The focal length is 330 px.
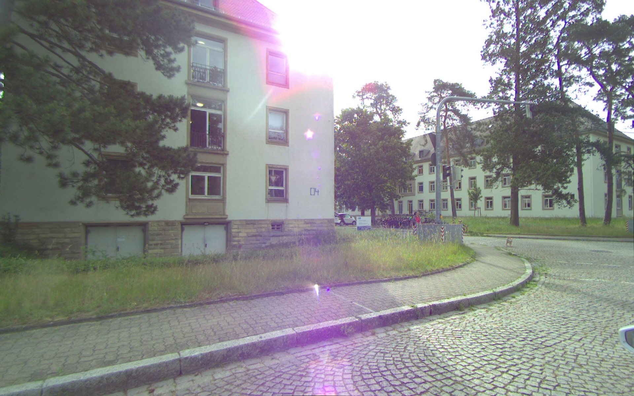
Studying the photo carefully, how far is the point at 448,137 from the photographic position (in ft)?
160

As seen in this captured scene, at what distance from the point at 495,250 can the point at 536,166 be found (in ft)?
43.3

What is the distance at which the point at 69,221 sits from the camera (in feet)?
48.6

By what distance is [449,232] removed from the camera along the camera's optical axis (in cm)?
1334

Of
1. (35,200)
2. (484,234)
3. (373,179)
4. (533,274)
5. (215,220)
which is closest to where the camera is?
(533,274)

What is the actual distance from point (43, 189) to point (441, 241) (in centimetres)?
1702

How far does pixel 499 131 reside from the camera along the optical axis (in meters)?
24.8

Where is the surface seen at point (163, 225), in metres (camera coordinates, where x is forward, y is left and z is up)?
(16.79, 8.02, -1.27)

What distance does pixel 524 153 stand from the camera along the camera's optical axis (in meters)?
28.8

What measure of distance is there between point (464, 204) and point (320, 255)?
55774mm

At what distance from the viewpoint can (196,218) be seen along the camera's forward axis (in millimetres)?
17661

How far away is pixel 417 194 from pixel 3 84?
6631 centimetres

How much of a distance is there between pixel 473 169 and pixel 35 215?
58.3 metres

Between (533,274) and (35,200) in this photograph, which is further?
(35,200)

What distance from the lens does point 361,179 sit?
3349cm

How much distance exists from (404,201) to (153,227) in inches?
2388

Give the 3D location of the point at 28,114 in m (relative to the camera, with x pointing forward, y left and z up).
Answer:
(6.83, 6.11, 1.73)

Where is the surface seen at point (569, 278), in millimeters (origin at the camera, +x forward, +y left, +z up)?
(7644, -5889, -1770)

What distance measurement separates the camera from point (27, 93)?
7.62 metres

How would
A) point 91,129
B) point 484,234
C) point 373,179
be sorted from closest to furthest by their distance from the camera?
1. point 91,129
2. point 484,234
3. point 373,179

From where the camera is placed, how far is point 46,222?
14.4m

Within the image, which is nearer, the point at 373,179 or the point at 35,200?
the point at 35,200
